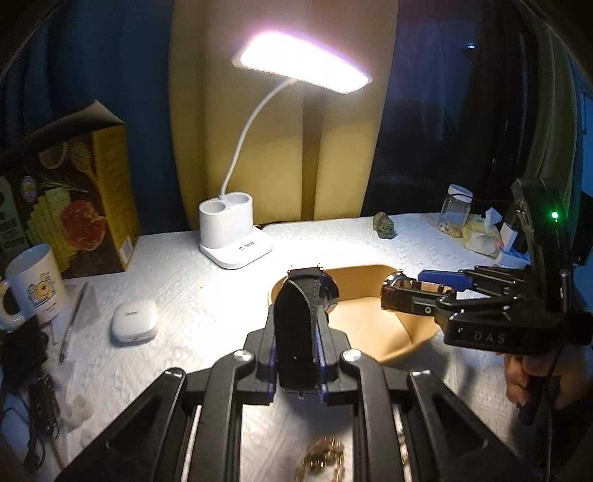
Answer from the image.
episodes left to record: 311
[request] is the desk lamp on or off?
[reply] switched on
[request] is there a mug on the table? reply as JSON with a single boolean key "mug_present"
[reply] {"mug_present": true}
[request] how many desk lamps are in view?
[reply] There is one desk lamp.
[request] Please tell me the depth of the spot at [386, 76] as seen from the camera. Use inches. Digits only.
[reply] 10.6
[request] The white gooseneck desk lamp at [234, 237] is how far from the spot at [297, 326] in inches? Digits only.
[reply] 11.0
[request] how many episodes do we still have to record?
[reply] There are 311 episodes left to record.
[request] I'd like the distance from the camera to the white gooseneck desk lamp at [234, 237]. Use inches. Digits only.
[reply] 13.6
